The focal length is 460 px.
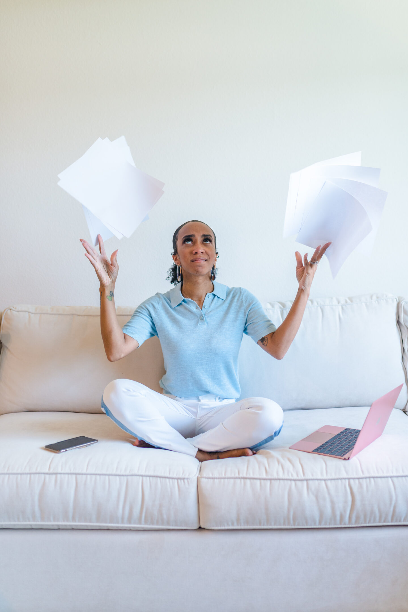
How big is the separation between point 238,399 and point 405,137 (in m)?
1.51

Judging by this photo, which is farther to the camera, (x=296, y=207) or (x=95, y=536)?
(x=296, y=207)

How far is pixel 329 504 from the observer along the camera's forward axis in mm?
1169

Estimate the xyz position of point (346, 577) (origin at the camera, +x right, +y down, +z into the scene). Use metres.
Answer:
(0.37, 0.70, 1.18)

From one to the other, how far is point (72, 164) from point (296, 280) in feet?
4.06

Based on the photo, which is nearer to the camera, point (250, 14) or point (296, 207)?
point (296, 207)

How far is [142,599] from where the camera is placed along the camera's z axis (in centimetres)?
120

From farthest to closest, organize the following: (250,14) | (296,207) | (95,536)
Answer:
(250,14), (296,207), (95,536)

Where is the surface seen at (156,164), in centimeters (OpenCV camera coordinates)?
(-23, -69, 220)

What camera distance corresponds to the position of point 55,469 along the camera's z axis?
1.24m

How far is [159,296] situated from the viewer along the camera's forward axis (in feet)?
5.92

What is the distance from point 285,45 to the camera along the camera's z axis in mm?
2193

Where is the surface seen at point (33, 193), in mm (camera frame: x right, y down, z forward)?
(-830, -546, 2211)

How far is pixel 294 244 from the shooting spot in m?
2.22

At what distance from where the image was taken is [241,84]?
2195 millimetres

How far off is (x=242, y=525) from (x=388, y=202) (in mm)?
1691

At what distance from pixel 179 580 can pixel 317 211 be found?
1.17 metres

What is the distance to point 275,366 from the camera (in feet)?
6.03

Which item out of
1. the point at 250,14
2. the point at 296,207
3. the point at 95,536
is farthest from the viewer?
the point at 250,14

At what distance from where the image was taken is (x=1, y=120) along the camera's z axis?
2209mm

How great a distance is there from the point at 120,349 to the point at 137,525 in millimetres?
598

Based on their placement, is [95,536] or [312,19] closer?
[95,536]

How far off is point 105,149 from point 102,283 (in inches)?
17.6
